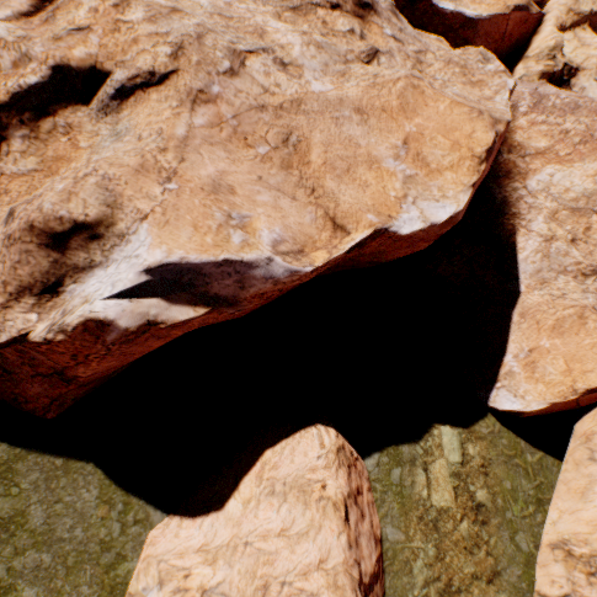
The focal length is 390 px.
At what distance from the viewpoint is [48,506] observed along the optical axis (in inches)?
520

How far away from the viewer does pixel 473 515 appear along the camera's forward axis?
18.8 m

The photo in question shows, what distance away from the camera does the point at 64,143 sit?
1803 cm

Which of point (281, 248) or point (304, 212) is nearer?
point (281, 248)

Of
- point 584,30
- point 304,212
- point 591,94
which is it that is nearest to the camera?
point 304,212

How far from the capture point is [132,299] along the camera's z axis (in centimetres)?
1255

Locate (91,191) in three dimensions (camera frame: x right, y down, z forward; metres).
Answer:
(-6.98, -3.57, 14.20)

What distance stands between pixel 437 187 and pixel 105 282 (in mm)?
15326

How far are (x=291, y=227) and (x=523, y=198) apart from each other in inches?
946

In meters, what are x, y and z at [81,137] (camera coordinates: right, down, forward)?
(-9.28, -6.86, 18.28)

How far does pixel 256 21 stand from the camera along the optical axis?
26.5 meters

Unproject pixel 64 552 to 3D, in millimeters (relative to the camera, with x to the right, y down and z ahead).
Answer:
(-7669, 8379, 12737)

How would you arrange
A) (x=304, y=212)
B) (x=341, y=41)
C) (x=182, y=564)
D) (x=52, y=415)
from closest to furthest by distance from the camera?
(x=182, y=564) < (x=52, y=415) < (x=304, y=212) < (x=341, y=41)

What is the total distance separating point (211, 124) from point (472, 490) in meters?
22.2

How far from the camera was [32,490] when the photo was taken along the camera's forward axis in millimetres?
13298

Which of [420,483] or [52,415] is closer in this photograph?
[52,415]

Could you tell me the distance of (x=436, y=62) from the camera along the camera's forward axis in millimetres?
30193

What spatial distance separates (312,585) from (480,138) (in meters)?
21.6

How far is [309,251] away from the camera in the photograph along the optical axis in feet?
52.7

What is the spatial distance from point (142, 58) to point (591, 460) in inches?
1177

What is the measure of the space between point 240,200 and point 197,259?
359 cm

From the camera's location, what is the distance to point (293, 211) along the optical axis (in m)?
17.5
